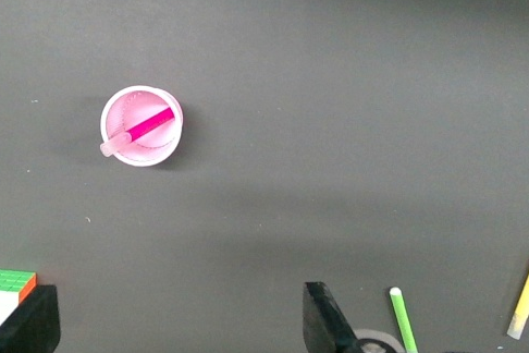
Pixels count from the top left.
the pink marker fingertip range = 0.333 metres
